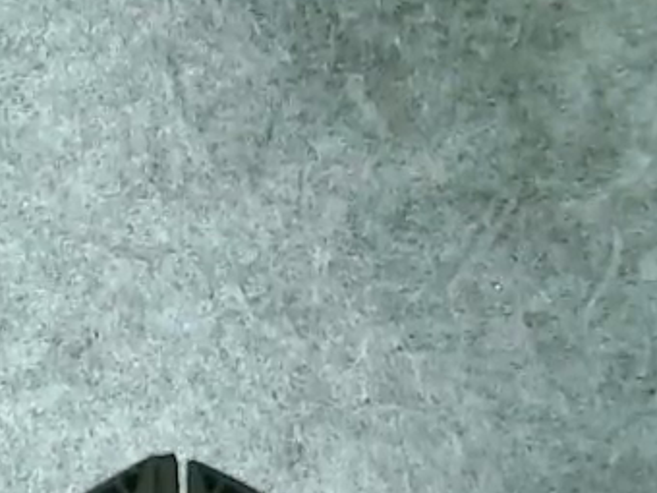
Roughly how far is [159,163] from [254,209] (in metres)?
0.03

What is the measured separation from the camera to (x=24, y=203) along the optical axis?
224mm

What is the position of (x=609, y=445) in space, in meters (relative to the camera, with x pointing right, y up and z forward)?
(0.073, -0.053, 0.236)

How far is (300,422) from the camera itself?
23.2cm

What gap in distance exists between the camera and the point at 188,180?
225mm

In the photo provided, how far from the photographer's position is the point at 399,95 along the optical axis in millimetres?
225

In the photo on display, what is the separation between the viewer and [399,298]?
0.23 m

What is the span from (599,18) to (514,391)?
9.4 cm

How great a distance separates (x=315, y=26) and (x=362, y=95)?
0.02 meters

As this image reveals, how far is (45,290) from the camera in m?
0.23

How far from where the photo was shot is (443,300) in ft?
0.76

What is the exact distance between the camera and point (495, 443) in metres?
0.23

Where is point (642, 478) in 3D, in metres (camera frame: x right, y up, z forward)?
(0.082, -0.061, 0.237)

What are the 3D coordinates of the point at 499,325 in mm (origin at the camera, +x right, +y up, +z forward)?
(44, -21, 232)

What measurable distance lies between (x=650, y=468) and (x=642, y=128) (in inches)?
3.45

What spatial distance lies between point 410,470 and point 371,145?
0.285 feet

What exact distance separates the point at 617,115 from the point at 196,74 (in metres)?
0.10

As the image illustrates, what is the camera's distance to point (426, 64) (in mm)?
225
